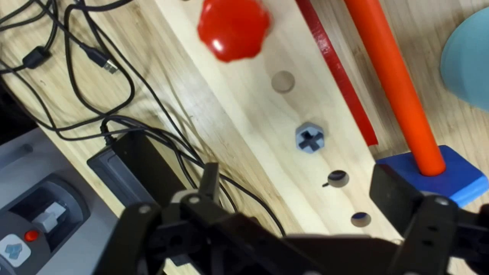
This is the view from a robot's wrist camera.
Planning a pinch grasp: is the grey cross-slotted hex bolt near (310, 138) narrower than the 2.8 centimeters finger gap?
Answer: Yes.
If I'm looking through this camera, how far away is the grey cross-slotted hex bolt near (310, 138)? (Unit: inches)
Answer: ~7.0 inches.
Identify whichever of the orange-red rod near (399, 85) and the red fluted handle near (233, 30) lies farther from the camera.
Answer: The orange-red rod.
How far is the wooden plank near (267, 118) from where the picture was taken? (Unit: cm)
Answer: ~18.2 centimeters.
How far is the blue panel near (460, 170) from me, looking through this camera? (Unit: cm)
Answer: ~22.9 centimeters.
